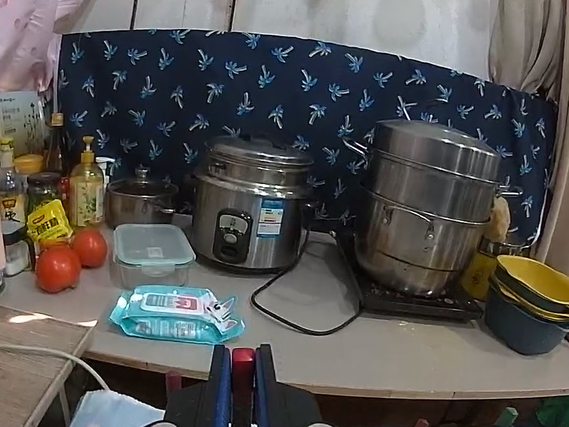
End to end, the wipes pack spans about 20 cm.
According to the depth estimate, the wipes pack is 58 cm from the camera.
